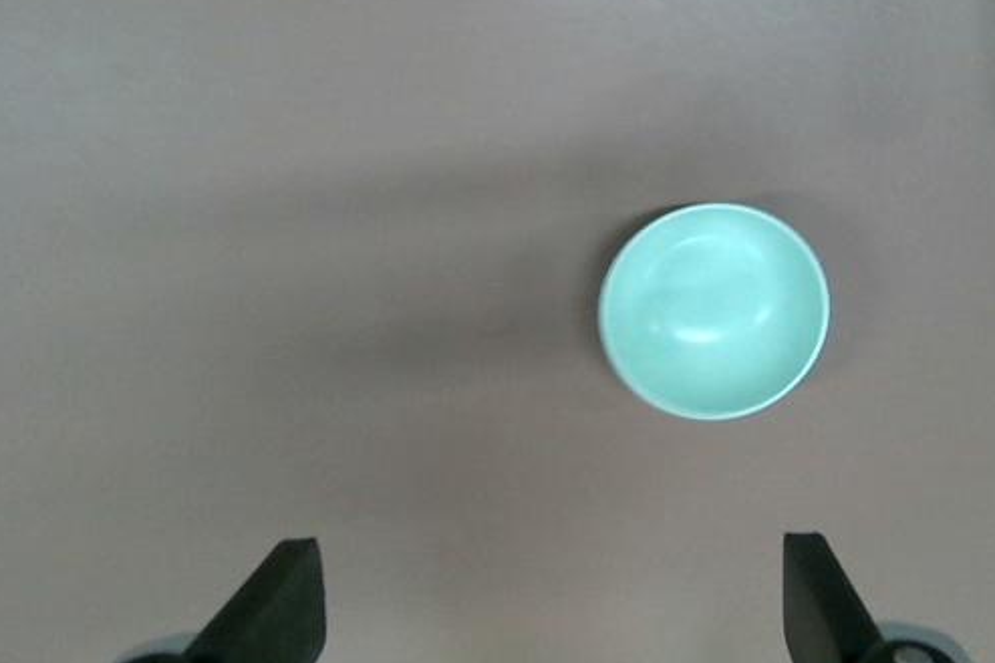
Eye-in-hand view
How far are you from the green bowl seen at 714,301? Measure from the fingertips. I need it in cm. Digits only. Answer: 35.7
